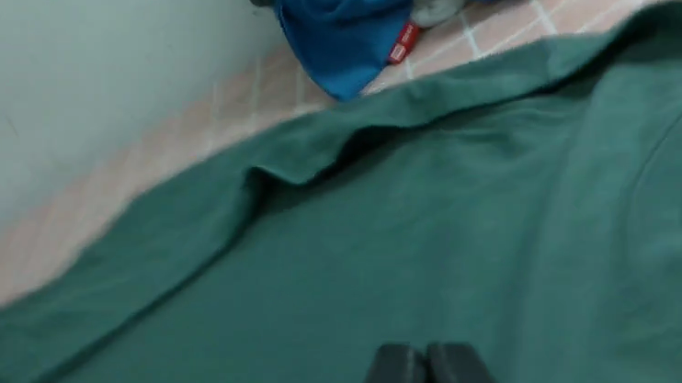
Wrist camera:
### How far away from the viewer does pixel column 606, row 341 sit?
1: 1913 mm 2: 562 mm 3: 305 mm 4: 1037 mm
3

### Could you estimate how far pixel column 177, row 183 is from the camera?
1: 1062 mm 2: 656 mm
2

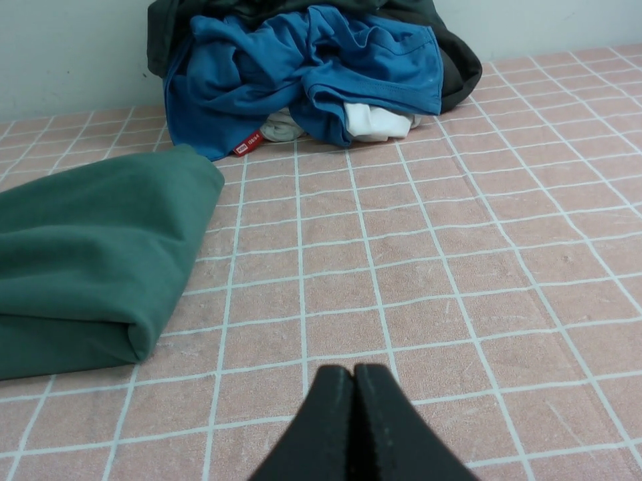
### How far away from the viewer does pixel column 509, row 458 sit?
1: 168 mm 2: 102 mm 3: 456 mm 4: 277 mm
4

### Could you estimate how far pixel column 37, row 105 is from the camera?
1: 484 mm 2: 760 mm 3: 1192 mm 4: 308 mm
2

